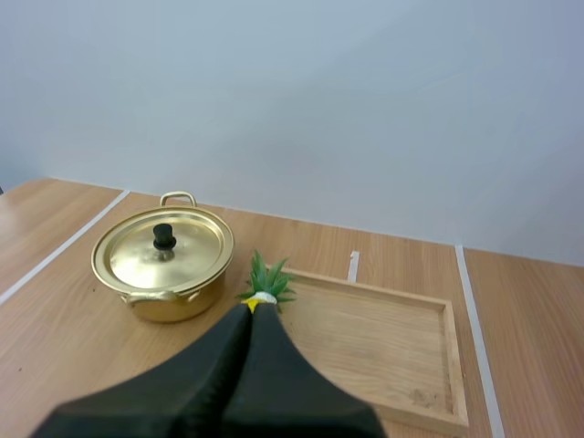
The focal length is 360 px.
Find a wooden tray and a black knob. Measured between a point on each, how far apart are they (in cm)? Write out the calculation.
Wooden tray: at (384, 344), depth ≈ 41.7 cm
Black knob: at (165, 241), depth ≈ 43.2 cm
Difference across the image ≈ 29.1 cm
Depth difference = 43.2 - 41.7 = 1.5 cm
Total distance = sqrt(difference across the image^2 + depth difference^2) = sqrt(29.1^2 + 1.5^2) = 29.1 cm
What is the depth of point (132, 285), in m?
0.396
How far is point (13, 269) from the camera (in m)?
0.510
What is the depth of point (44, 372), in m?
0.385
